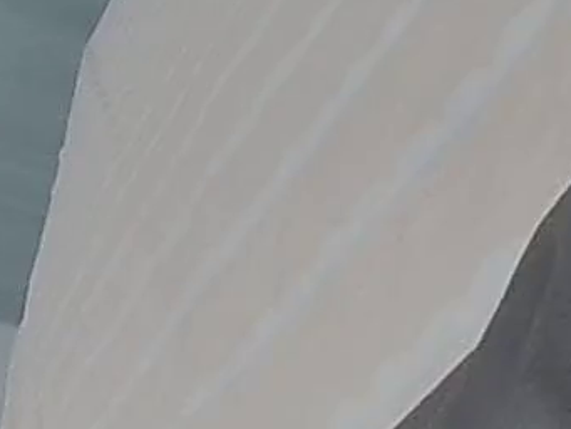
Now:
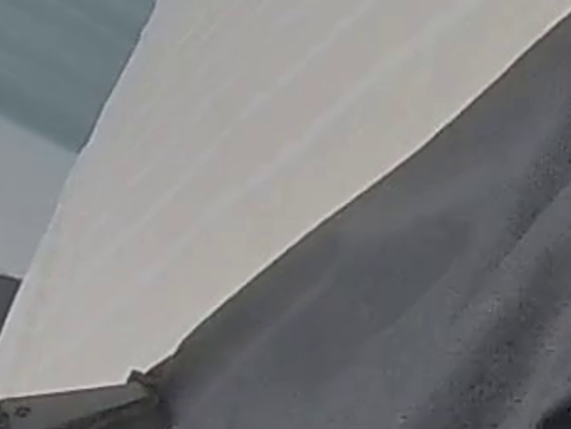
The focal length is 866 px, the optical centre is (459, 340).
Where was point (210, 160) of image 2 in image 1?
[171, 339]
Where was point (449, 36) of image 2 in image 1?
[452, 157]
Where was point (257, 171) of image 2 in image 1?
[236, 353]
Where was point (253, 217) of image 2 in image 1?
[249, 412]
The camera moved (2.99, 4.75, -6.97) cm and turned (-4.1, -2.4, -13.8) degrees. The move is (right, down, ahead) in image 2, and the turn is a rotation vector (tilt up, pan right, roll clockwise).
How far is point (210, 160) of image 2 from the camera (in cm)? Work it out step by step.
Match in image 1: (171, 339)
Lens distortion: too large to triangulate
Depth by eye ≈ 55.8 cm
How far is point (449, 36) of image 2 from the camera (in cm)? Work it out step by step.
Match in image 1: (452, 157)
Lens distortion: too large to triangulate
Depth by eye ≈ 34.3 cm
